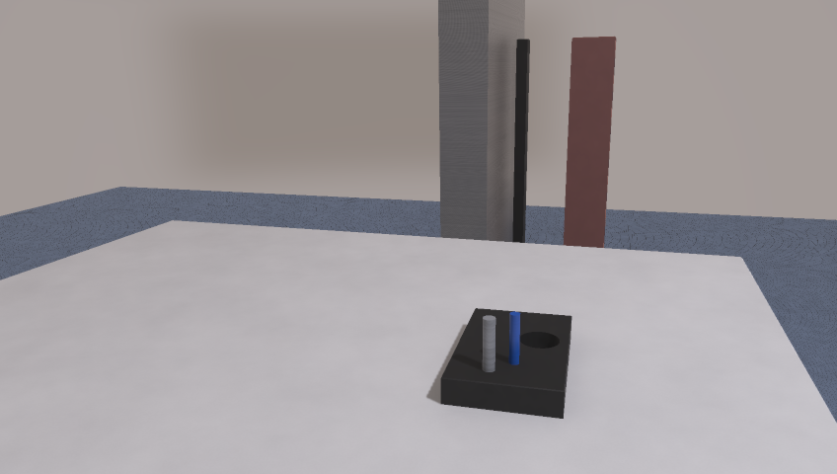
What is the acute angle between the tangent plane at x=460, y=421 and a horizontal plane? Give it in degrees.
0
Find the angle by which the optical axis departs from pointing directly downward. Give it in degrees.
75
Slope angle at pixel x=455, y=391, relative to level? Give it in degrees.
90
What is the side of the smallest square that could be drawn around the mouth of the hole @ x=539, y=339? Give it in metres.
0.023
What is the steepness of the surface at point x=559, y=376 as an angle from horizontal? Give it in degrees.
0
